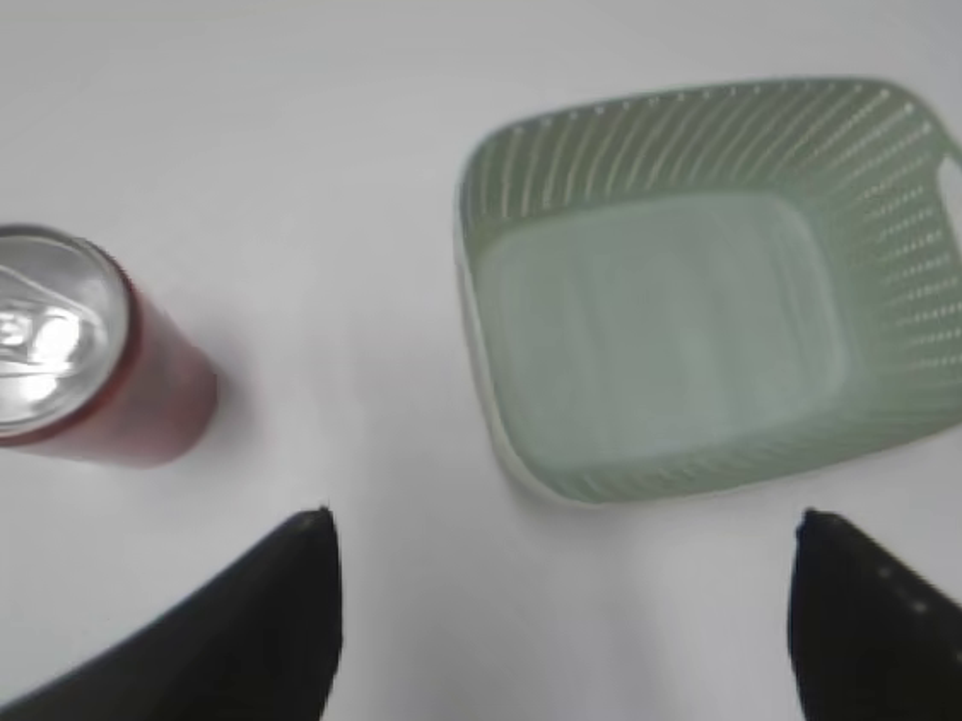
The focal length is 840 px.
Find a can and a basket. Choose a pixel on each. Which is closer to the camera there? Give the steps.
Can: pixel (105, 383), depth ~ 22.8 cm
Basket: pixel (720, 293), depth ~ 37.1 cm
Depths: 22.8 < 37.1
Answer: can
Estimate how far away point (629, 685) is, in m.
0.337
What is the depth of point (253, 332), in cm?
33.6
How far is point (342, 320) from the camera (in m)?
0.342
